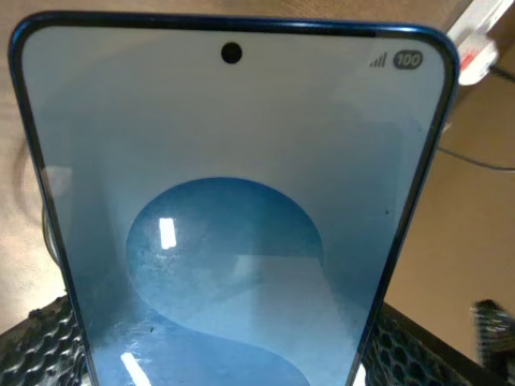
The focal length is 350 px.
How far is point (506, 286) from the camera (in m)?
0.72
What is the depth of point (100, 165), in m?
0.07
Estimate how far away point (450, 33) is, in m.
0.42
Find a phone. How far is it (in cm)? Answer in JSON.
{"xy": [233, 134], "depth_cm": 6.4}
